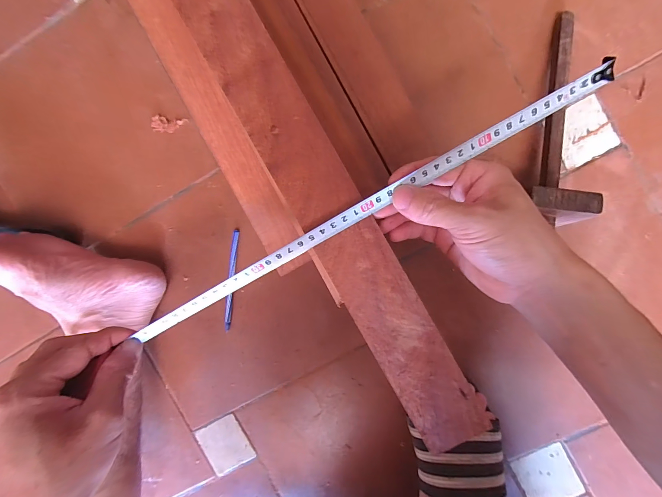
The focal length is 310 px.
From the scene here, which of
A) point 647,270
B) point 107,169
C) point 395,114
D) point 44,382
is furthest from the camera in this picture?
point 107,169

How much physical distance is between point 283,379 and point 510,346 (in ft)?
0.996

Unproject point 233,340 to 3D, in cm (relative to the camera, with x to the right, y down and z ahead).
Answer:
(-13.4, 12.7, 42.4)

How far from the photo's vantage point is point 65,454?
0.610 ft

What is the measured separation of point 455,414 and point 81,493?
0.848 feet

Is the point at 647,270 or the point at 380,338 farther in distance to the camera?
the point at 647,270

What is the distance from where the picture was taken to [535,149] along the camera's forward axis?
38.0 centimetres

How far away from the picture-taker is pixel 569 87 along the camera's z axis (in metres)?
0.224

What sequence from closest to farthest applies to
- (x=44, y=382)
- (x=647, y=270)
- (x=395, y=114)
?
1. (x=44, y=382)
2. (x=395, y=114)
3. (x=647, y=270)

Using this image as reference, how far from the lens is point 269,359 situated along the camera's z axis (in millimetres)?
427

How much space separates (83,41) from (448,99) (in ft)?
1.662

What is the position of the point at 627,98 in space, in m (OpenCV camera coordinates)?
(0.351, -0.178, 0.365)

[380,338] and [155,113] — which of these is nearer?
[380,338]

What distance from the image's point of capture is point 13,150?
17.76 inches

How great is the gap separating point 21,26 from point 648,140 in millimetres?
872

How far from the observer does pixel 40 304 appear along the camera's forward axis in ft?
1.222

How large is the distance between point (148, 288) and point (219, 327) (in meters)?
0.103

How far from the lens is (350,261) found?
0.247 metres

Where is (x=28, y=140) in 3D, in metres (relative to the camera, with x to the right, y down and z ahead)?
(-0.433, -0.154, 0.439)

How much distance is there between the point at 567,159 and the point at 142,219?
0.566m

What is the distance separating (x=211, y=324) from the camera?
0.429 m

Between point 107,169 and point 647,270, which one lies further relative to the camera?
point 107,169

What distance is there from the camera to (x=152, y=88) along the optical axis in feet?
1.407
